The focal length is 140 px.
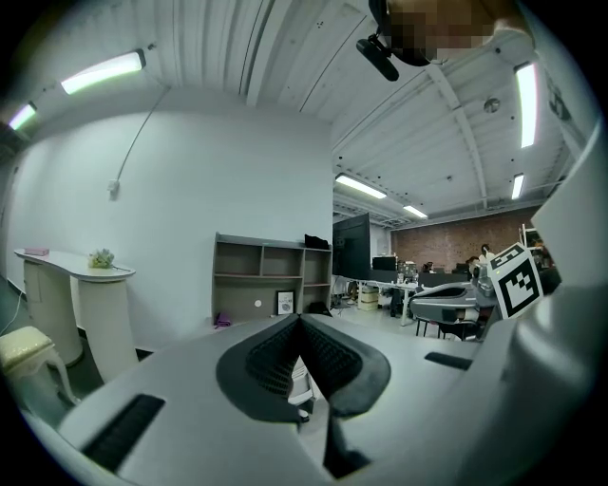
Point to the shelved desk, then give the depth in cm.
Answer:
(272, 284), 107.6 cm

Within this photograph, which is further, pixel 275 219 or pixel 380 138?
pixel 380 138

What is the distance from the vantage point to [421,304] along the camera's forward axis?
16.2cm

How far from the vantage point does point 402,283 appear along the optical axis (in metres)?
2.402

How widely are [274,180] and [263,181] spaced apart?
0.091 m

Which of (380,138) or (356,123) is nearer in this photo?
(356,123)

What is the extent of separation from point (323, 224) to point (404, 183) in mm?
2883

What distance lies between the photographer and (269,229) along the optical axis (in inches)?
43.45

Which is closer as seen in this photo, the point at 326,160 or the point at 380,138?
the point at 326,160

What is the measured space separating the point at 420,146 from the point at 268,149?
232.2cm

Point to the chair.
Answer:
[299, 374]

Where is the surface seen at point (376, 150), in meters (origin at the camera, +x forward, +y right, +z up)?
(1.939, 1.215, 1.513)

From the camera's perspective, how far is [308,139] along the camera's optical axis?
1.348 metres

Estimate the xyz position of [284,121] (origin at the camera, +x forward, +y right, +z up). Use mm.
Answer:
(1252, -185, 1308)

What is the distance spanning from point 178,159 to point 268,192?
2.615 feet

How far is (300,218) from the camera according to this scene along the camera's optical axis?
1.224 m

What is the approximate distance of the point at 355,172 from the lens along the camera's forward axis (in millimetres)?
2644

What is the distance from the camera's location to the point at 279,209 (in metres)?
1.151

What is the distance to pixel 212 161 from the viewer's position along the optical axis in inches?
37.08
